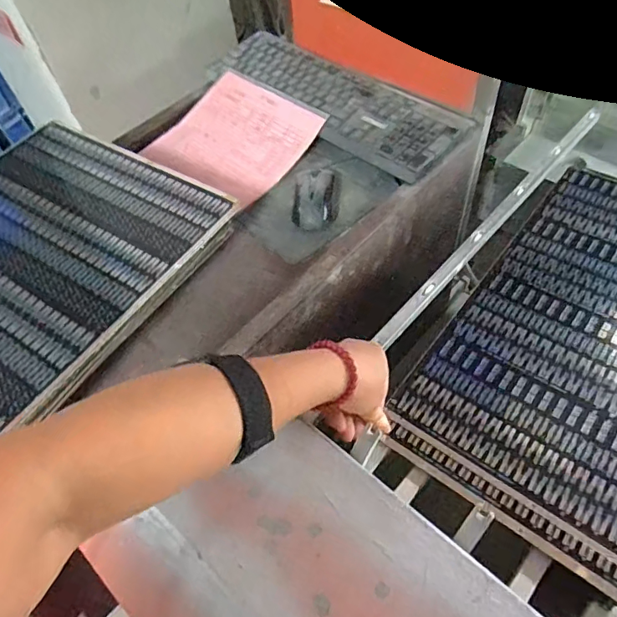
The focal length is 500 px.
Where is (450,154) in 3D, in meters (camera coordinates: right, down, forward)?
(0.189, -0.206, 0.664)

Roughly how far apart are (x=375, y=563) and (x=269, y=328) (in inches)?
10.27

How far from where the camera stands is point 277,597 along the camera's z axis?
343mm

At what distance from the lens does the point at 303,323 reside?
582mm

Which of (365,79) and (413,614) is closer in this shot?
(413,614)

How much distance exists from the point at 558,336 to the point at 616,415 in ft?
0.30

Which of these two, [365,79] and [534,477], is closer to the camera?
[534,477]

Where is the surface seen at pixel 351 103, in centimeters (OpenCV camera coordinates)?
(6.3, -29.9, 72.6)

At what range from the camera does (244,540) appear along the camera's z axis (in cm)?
36.7

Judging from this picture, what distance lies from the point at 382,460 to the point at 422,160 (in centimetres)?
39.3

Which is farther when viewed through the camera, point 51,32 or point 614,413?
point 51,32

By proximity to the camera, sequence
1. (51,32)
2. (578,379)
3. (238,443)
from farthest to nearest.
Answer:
(51,32) → (578,379) → (238,443)

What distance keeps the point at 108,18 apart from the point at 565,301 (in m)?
1.11

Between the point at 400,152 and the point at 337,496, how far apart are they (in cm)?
45.8

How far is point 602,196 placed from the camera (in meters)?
0.62

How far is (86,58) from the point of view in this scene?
1103 mm

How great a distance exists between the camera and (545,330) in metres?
0.51

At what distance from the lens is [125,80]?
120.2 centimetres

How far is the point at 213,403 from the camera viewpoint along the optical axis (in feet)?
0.95

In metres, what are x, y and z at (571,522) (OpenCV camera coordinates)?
(0.208, 0.170, 0.394)

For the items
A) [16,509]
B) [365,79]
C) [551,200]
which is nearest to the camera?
[16,509]

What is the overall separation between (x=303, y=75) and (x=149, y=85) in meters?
0.66

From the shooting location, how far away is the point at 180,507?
0.39m
